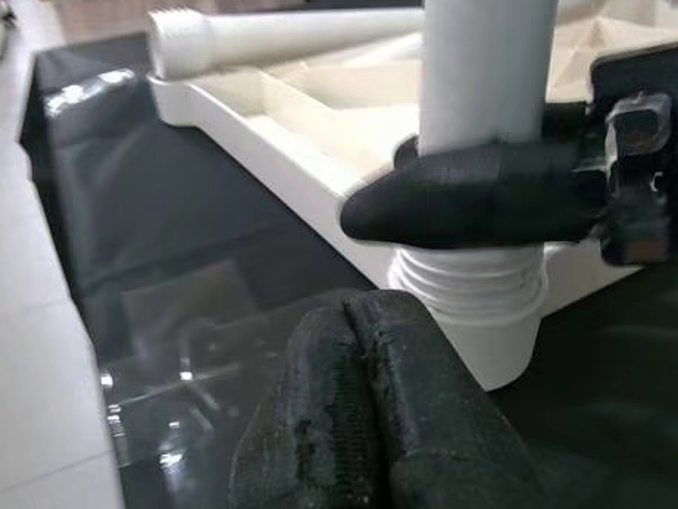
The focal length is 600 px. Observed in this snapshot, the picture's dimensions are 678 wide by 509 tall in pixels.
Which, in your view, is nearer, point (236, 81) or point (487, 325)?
point (487, 325)

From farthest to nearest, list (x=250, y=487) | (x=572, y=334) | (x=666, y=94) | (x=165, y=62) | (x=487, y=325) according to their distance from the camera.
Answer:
(x=165, y=62)
(x=572, y=334)
(x=487, y=325)
(x=666, y=94)
(x=250, y=487)

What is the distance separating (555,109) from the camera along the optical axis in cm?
16.2

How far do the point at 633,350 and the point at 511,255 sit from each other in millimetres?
92

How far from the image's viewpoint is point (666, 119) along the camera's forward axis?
0.423ft

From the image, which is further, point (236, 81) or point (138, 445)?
point (236, 81)

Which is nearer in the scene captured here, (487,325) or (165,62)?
(487,325)

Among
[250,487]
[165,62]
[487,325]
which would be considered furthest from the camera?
[165,62]

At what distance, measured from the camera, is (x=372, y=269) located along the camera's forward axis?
262mm

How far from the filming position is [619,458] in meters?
0.190

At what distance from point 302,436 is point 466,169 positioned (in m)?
0.096

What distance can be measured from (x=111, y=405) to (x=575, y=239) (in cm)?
17.8

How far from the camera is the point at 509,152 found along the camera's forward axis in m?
0.144

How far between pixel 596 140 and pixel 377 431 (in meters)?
0.104

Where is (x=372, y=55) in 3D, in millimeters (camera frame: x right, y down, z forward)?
(24, -138, 414)

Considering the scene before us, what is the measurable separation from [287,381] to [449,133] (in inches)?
4.05

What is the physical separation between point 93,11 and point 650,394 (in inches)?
48.99

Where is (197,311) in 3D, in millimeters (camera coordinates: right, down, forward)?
(-64, 26, 269)

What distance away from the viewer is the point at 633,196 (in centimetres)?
13.3

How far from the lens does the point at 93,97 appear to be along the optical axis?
51.3 centimetres

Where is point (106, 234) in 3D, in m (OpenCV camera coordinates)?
(-0.130, -0.011, 0.328)

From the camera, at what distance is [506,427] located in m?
0.068

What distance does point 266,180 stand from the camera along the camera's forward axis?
33.6 centimetres
